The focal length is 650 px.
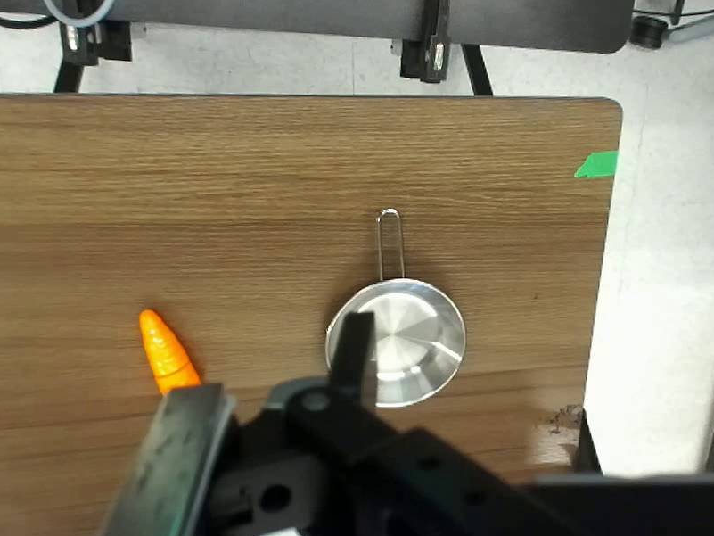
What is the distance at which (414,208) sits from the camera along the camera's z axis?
593mm

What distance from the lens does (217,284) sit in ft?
2.012

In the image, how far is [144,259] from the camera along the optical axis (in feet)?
1.965

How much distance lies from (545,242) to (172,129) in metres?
0.343

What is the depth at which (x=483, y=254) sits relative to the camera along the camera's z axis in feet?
2.009

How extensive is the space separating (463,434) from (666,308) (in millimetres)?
846

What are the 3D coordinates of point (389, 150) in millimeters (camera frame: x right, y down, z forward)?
(29, -103, 571)

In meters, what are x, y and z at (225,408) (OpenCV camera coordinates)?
(-0.022, 0.024, 0.116)

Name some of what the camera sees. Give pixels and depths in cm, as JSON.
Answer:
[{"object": "pan", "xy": [425, 334], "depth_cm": 63.5}, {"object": "carrot", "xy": [168, 352], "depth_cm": 60.6}]

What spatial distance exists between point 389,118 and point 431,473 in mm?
497

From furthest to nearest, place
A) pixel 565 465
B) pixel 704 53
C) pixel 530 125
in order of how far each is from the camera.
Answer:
pixel 704 53
pixel 565 465
pixel 530 125

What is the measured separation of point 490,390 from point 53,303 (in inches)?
16.49

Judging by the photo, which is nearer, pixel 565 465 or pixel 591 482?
pixel 591 482

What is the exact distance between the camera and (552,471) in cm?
71.9

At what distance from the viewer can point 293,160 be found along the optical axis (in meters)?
0.571

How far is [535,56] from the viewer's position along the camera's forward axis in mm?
1136

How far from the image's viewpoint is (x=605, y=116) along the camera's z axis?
1.826 ft

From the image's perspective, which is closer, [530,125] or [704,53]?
[530,125]
